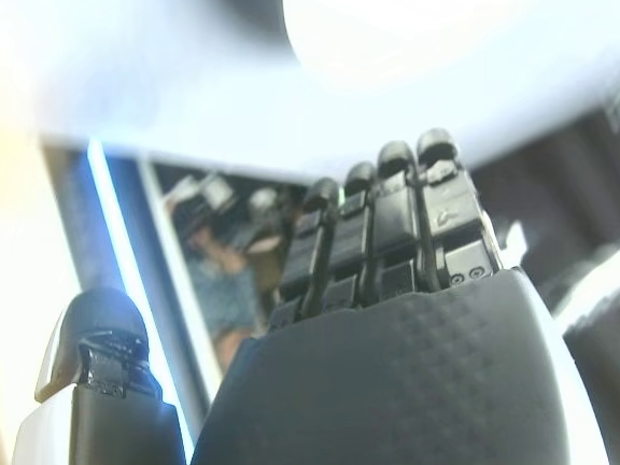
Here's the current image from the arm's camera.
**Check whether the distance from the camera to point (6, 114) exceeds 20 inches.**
No.

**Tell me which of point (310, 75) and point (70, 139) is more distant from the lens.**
Point (310, 75).

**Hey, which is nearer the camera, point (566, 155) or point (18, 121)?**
Point (18, 121).

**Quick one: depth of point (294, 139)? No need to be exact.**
15 inches.

